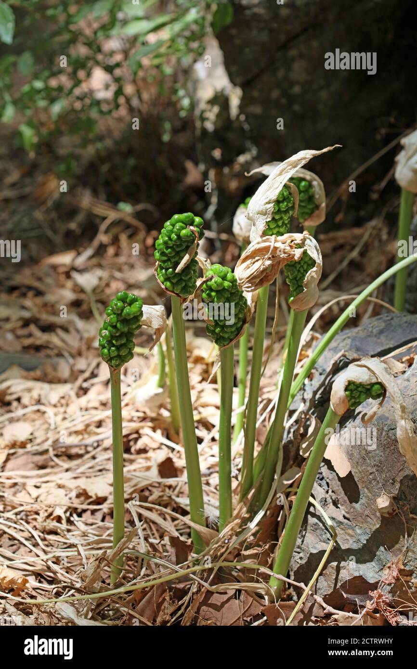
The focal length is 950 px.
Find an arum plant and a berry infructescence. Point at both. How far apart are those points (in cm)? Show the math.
Arum plant: at (272, 225), depth ≈ 59.9 cm
Berry infructescence: at (220, 298), depth ≈ 56.2 cm
Gap across the image ≈ 5.8 cm
Depth gap = 59.9 - 56.2 = 3.7 cm
Straight-line distance = √(gap across the image² + depth gap²) = √(5.8² + 3.7²) = 6.9 cm
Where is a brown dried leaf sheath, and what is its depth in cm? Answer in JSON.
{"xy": [274, 188], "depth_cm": 58.5}
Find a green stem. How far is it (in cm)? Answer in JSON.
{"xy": [187, 425], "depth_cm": 61.8}
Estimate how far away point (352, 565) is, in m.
0.634
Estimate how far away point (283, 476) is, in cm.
66.3
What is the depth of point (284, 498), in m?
0.652
